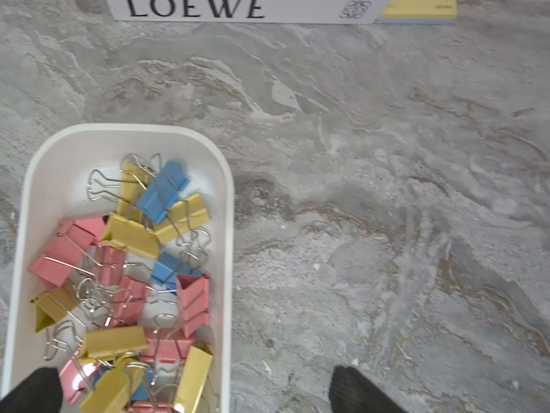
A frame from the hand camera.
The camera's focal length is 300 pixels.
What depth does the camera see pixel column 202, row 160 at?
As far as I can tell, pixel column 202, row 160 is 0.251m from the camera.

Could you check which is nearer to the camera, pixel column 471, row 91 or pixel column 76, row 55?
In this photo, of pixel column 471, row 91 and pixel column 76, row 55, the one closer to the camera is pixel column 76, row 55.

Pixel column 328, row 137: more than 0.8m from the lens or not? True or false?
False

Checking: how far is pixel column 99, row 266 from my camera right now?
The scene depth at pixel column 99, row 266 is 0.233m.

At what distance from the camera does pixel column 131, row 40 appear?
From where the picture was taken, pixel column 131, row 40 is about 0.294m away.

